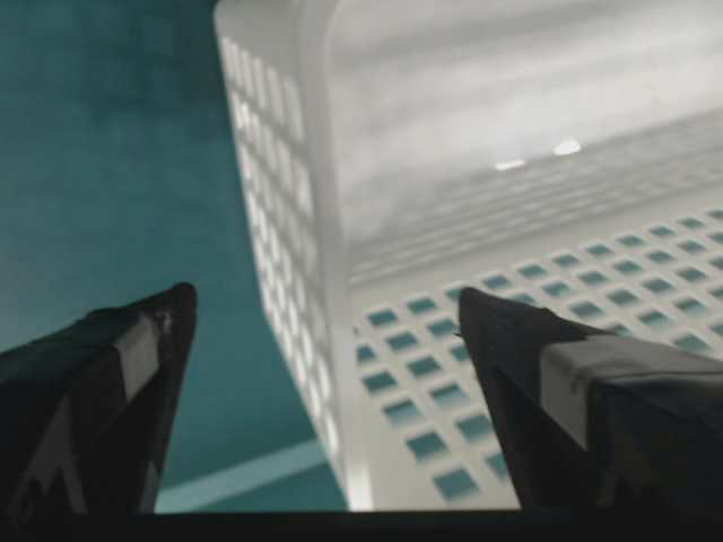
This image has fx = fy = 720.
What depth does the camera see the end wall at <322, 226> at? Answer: 12.9 cm
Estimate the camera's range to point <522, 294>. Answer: 26.1 cm
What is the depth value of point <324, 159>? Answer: 12.3 cm
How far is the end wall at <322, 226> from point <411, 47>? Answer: 13.5 cm
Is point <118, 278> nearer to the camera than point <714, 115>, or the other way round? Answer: Point <118, 278>
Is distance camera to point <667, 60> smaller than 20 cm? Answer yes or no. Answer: No
